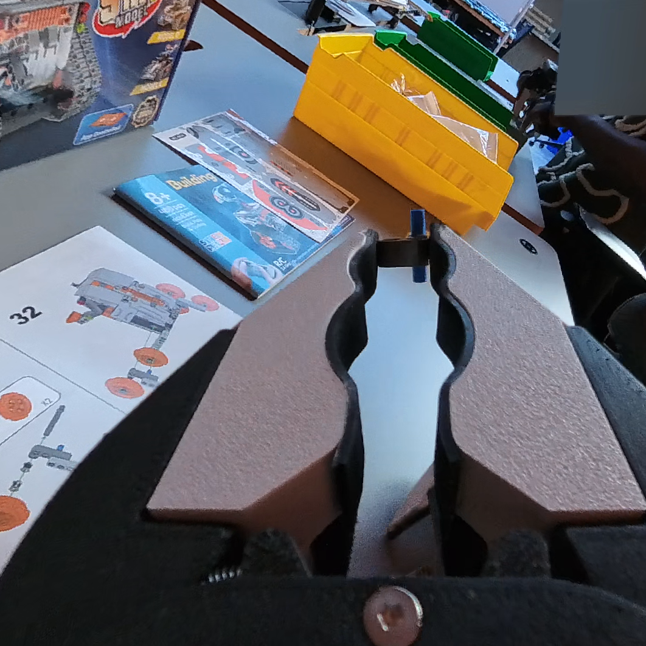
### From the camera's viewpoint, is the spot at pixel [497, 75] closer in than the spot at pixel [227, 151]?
No

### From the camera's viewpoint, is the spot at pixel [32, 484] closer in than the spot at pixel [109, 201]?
Yes

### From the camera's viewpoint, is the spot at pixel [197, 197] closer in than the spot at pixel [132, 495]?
No

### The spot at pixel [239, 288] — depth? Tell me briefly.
Roughly 0.355m.

